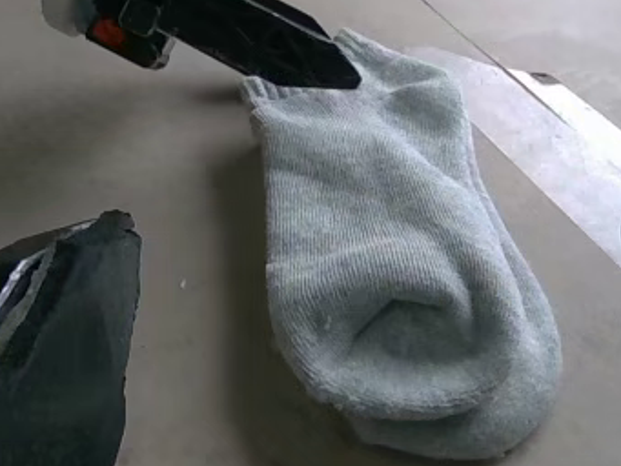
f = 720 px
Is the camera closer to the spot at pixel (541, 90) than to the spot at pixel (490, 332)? No
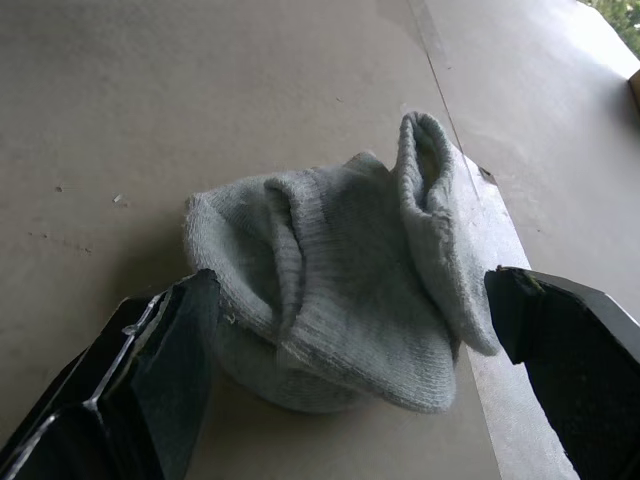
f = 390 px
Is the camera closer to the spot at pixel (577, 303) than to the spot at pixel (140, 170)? Yes
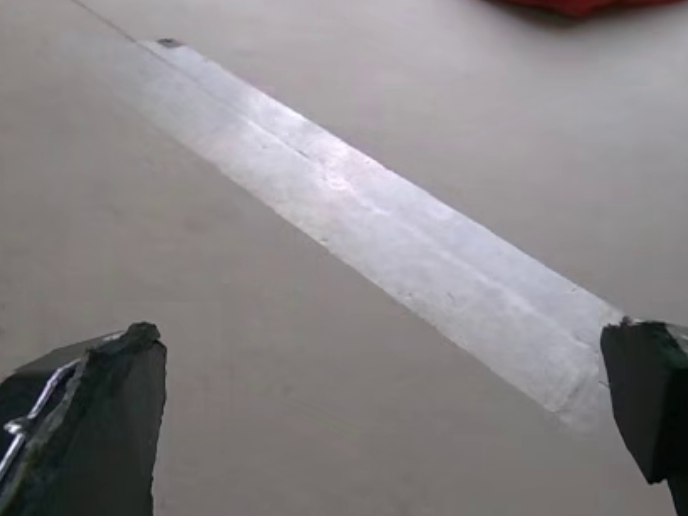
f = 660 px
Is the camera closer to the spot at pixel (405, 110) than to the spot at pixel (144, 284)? No
